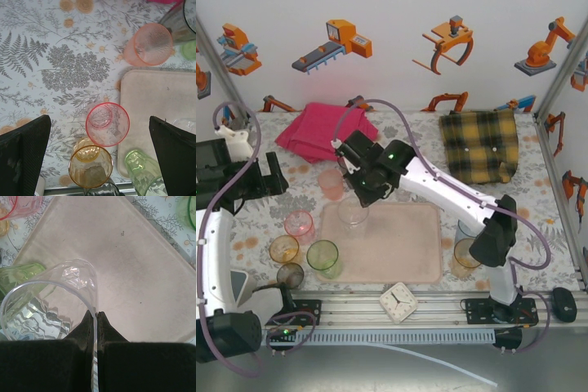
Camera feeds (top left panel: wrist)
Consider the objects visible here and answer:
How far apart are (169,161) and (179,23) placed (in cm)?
25.2

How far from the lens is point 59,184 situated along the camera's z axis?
0.380 metres

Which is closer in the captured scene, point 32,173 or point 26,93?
point 32,173

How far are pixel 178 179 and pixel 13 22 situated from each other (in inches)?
15.54

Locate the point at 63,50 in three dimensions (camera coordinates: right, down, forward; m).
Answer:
(-0.078, -0.107, 0.360)

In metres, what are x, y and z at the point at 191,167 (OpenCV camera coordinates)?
(0.047, 0.035, 0.079)

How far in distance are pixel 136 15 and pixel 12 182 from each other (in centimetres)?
40.8

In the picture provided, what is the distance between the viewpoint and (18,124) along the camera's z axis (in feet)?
1.164

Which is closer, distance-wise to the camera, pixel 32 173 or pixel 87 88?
pixel 32 173

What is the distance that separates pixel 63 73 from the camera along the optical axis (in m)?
0.364

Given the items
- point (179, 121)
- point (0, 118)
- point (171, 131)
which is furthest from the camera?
point (179, 121)

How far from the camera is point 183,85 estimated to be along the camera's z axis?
0.412 m

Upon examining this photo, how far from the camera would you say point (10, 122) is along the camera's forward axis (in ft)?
1.154

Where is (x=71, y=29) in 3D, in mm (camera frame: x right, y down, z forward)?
(-59, -155, 360)

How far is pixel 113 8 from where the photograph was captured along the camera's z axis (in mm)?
372

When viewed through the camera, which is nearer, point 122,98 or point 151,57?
point 151,57

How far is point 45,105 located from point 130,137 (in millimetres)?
218

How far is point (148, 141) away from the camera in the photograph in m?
0.406

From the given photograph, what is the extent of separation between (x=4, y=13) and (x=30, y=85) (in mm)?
159

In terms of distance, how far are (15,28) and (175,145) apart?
0.376 metres

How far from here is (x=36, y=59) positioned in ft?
1.154

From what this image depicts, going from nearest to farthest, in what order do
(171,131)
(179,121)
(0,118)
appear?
1. (171,131)
2. (0,118)
3. (179,121)

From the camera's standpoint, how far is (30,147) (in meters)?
0.105
